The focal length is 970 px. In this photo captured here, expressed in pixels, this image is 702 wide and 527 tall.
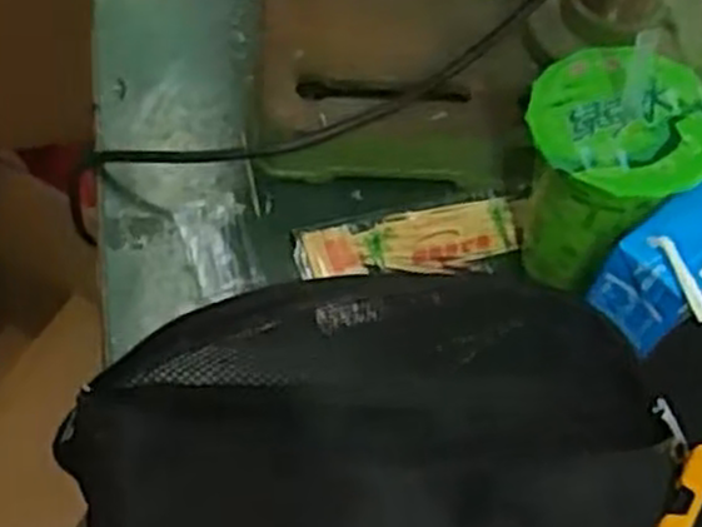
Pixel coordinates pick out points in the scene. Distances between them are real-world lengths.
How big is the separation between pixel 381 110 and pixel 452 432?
0.191m

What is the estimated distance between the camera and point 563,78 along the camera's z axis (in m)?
0.481

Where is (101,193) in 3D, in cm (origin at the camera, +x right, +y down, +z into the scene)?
(-15.0, -4.2, 57.7)

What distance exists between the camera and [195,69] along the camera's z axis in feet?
2.079

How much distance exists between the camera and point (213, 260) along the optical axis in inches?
22.04

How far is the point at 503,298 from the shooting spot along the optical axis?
0.552 metres

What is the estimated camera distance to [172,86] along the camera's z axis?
0.625 metres

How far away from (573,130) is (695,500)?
19.3cm

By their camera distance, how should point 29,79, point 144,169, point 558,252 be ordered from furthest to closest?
point 29,79 > point 144,169 > point 558,252

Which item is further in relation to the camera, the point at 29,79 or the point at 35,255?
the point at 35,255

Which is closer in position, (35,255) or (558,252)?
(558,252)

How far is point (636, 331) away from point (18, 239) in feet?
2.639

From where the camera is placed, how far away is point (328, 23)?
23.32 inches

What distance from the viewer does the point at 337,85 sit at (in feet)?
1.904

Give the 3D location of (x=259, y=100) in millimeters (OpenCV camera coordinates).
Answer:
(-53, -94, 566)

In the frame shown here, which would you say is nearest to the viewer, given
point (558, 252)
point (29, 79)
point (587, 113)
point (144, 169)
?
point (587, 113)

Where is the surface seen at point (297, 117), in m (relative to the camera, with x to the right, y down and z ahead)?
(-0.031, -0.084, 0.561)

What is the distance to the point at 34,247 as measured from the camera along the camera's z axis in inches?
43.29

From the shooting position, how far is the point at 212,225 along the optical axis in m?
0.572

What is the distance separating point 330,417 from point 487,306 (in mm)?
114

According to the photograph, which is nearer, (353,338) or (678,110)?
(678,110)

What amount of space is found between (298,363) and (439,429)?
8.3 cm
